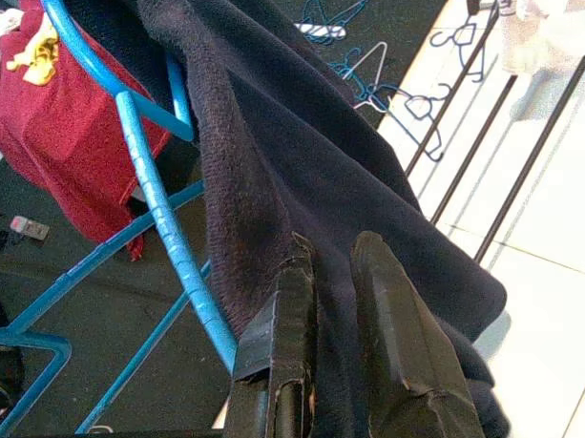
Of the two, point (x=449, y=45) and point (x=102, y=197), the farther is point (x=102, y=197).
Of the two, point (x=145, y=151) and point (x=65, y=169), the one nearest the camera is point (x=145, y=151).
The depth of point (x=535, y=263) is 75.4 centimeters.
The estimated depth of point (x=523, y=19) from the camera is 65.7 centimeters.
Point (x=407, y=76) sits 101.4 centimeters from the camera.
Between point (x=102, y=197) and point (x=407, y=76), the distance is 92.6 centimeters.
